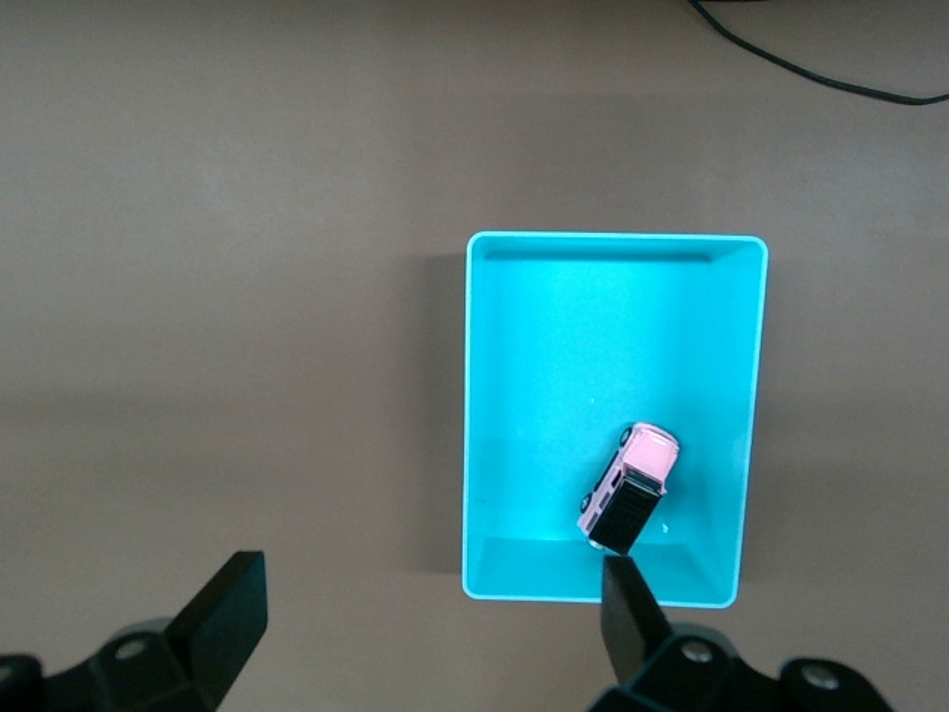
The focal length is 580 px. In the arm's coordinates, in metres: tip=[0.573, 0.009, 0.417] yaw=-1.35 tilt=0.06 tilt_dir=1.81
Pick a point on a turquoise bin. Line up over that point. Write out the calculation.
Turquoise bin: pixel (598, 333)
Spot straight below the gripper: (489, 368)
Error right in the image: about 0.108 m
Error up in the image: about 0.035 m
Image right, in the arm's axes = (cos(yaw), sin(yaw)) = (cos(-1.35), sin(-1.35)) = (0.219, -0.976)
Image up, in the arm's axes = (-sin(yaw), cos(yaw)) = (0.976, 0.219)
Move = error right * image right + error up * image up = 0.108 * (0.219, -0.976) + 0.035 * (0.976, 0.219) = (0.058, -0.098) m
Target = tip + move = (0.573, 0.009) + (0.058, -0.098) = (0.631, -0.089) m
Length of the move = sqrt(0.058^2 + (-0.098)^2) = 0.114 m
Lined up to begin with (within 0.02 m)? 0.114 >= 0.02, so no
